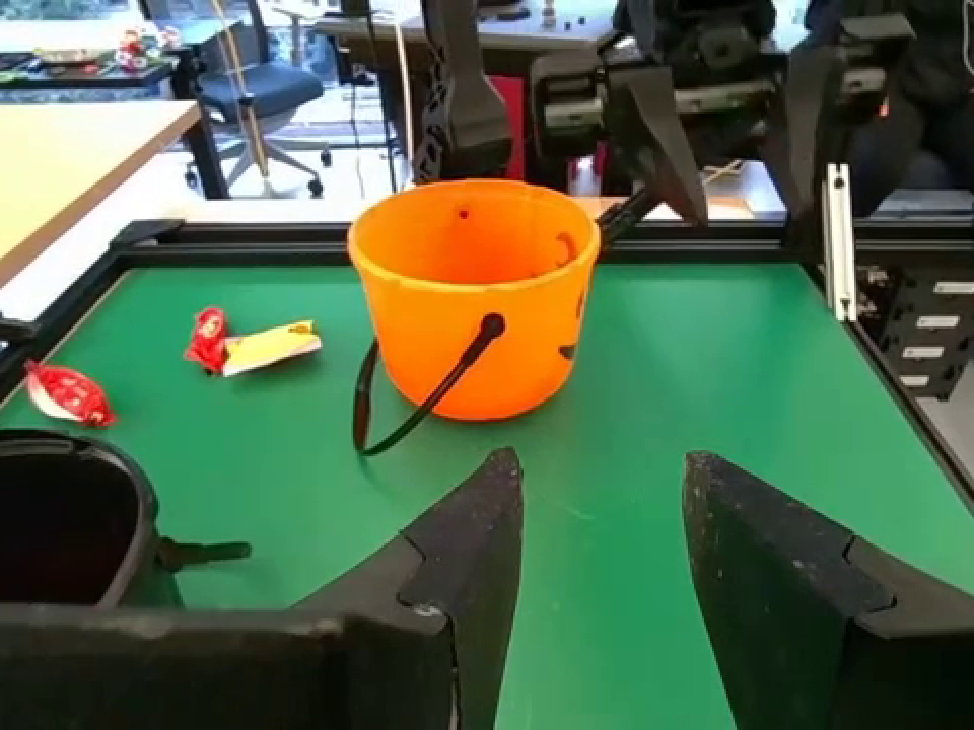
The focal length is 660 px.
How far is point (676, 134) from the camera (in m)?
0.303
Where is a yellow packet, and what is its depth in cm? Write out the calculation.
Location: (260, 347)
Edge pixels: (227, 357), (315, 333)
Span in pixels = √((315 − 227)² + (357 − 333)²) = 91 px
Physical span ≈ 7.3 cm
Depth = focal length × physical span / span in pixels = 660 × 7.3 / 91 = 52.9 cm
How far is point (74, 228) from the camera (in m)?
0.758
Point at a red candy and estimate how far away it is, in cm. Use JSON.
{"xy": [65, 396], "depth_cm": 50.2}
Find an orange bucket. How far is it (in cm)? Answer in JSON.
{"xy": [471, 250], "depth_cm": 56.2}
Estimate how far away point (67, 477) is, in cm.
31.2
